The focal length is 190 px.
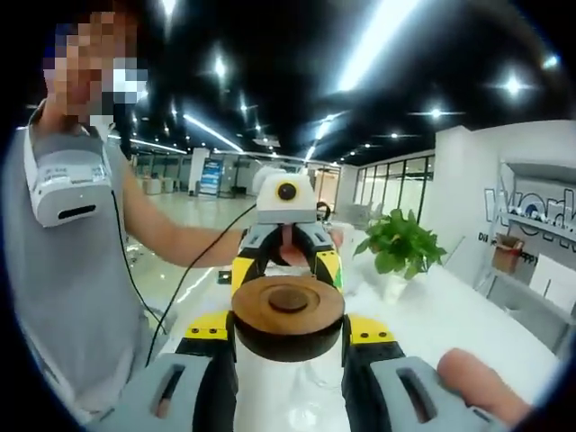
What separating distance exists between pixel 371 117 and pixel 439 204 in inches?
80.94

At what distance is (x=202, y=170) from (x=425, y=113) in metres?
6.15

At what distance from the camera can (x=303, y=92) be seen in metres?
2.65

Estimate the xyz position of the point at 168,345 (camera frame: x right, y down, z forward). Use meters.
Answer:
(-0.251, 0.243, 0.255)

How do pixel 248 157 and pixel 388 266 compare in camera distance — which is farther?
pixel 248 157

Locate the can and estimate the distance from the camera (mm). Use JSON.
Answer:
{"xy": [288, 319], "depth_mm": 95}

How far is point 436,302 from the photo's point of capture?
54.0 centimetres

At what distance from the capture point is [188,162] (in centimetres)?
540.3

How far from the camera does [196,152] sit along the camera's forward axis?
534.4cm

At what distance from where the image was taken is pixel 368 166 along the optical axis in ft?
18.28

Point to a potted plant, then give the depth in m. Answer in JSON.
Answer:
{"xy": [400, 248], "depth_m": 0.610}

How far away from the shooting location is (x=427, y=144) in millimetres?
3338

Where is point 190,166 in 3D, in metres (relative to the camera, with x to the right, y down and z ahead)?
(-3.486, -1.861, 5.434)

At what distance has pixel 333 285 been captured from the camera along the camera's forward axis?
161 millimetres

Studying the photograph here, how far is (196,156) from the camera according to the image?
17.628 ft

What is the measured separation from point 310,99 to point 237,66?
1415 mm

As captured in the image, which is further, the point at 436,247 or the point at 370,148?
the point at 370,148

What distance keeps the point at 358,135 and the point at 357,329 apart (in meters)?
4.71

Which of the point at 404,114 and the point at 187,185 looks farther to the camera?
the point at 187,185
